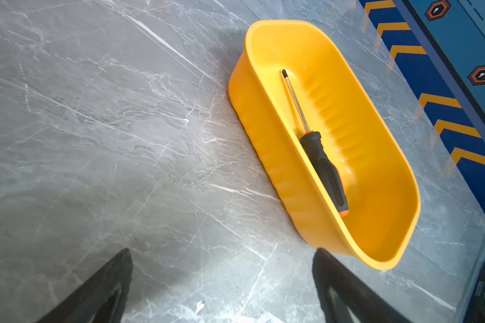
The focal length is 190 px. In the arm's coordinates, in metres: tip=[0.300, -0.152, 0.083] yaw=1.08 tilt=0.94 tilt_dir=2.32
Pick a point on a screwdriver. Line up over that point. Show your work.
Screwdriver: at (311, 140)
Spot straight below the gripper: (188, 253)
Gap right in the image ≈ 0.141 m
Gap up in the image ≈ 0.115 m
Image right, in the arm's axes = (cos(yaw), sin(yaw)) = (cos(1.08), sin(1.08)) = (0.471, 0.882)
Image up, in the arm's axes = (-sin(yaw), cos(yaw)) = (-0.882, 0.471)
Move = gap right · image right + gap up · image up = 0.141 · (0.471, 0.882) + 0.115 · (-0.882, 0.471) = (-0.035, 0.179) m
Goal = tip + move = (0.300, -0.152) + (-0.035, 0.179) = (0.265, 0.027) m
Length of the move = √((-0.035)² + 0.179²) = 0.182 m
Already lined up (within 0.02 m)? 0.182 ≥ 0.02, so no
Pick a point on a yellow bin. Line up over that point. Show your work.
Yellow bin: at (289, 45)
Spot straight below the gripper: (188, 253)
Gap right in the image ≈ 0.102 m
Gap up in the image ≈ 0.222 m
Image right, in the arm's axes = (cos(yaw), sin(yaw)) = (cos(1.08), sin(1.08)) = (0.471, 0.882)
Image up, in the arm's axes = (-sin(yaw), cos(yaw)) = (-0.882, 0.471)
Move = gap right · image right + gap up · image up = 0.102 · (0.471, 0.882) + 0.222 · (-0.882, 0.471) = (-0.148, 0.195) m
Goal = tip + move = (0.300, -0.152) + (-0.148, 0.195) = (0.152, 0.043) m
Length of the move = √((-0.148)² + 0.195²) = 0.245 m
Already lined up (within 0.02 m)? 0.245 ≥ 0.02, so no
